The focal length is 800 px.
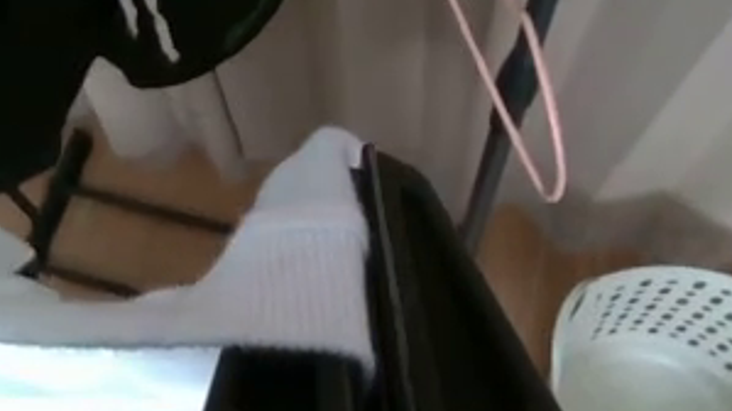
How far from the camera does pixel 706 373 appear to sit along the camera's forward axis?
1346 mm

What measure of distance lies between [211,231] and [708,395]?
89.8 centimetres

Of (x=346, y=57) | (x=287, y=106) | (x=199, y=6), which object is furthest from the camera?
(x=287, y=106)

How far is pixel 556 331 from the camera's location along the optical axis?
1011mm

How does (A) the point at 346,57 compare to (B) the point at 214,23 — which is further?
(A) the point at 346,57

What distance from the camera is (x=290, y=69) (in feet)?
3.969

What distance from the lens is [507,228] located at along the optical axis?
150.1 cm

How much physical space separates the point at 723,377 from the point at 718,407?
51mm

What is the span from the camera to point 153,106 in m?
1.374

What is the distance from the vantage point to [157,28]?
69.6 centimetres

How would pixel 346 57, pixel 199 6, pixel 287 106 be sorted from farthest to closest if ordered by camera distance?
pixel 287 106 > pixel 346 57 > pixel 199 6

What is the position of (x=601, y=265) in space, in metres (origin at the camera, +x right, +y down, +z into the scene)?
(0.415, 0.107, 1.472)

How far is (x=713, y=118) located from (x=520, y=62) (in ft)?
1.884

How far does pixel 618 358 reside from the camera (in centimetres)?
136.4

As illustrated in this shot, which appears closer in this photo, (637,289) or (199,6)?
(199,6)

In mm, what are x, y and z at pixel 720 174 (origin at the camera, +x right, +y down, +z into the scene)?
(499, -43, 1183)

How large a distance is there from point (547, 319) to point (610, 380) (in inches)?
5.68

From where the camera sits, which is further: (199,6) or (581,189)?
(581,189)

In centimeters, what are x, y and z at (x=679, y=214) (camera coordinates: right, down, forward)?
(49.3, 1.4, 131.8)

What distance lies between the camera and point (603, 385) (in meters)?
1.358

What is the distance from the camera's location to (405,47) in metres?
1.128

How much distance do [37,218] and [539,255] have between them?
93.4cm

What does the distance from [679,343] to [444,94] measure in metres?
0.567
